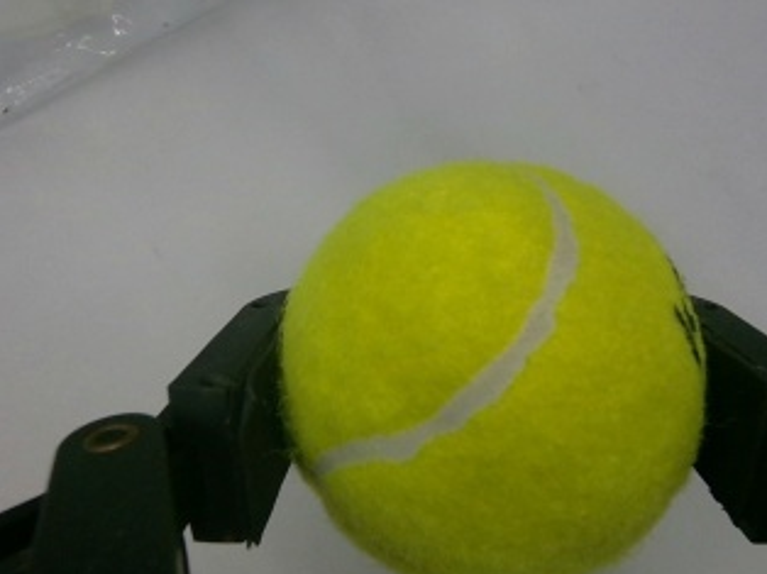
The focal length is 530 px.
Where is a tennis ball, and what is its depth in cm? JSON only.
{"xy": [494, 350], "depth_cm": 6.0}
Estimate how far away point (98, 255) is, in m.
0.171
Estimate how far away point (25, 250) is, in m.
0.171
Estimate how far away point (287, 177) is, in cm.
18.2
